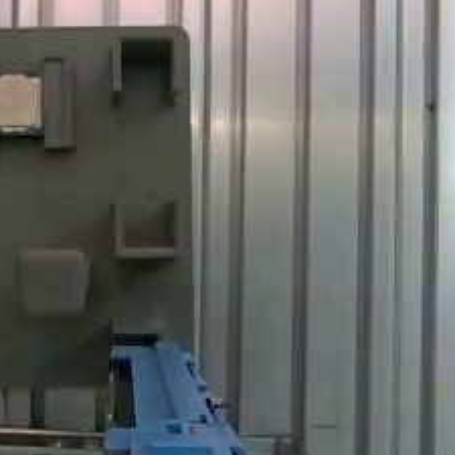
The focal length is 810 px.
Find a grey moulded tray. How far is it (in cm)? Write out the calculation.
Pixel: (13, 221)
Endpoints: (12, 28), (19, 390)
Apparent size = sqrt((19 - 12)^2 + (390 - 28)^2) = 362 px
Physical size: about 21.9 cm
Depth = focal length * physical size / apparent size = 810 * 21.9 / 362 = 49.0 cm
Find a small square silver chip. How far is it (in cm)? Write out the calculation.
Pixel: (13, 104)
Endpoints: (13, 73), (13, 134)
Apparent size = 134 - 73 = 61 px
Physical size: about 3.6 cm
Depth = focal length * physical size / apparent size = 810 * 3.6 / 61 = 47.8 cm
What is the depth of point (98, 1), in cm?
49.7
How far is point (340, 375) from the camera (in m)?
0.493
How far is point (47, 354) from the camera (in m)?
0.484
